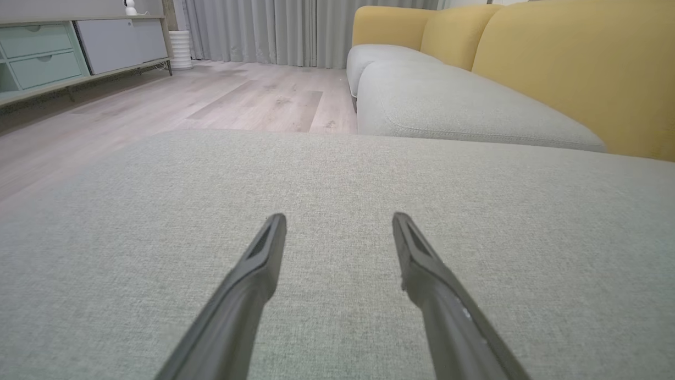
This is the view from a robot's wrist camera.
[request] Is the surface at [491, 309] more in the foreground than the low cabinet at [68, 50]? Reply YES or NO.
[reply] YES
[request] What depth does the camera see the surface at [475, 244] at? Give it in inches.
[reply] 8.2 in
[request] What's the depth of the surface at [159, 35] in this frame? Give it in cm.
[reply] 230.5 cm
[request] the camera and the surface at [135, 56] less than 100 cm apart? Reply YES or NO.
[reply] NO
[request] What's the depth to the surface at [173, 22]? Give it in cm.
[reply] 267.8 cm
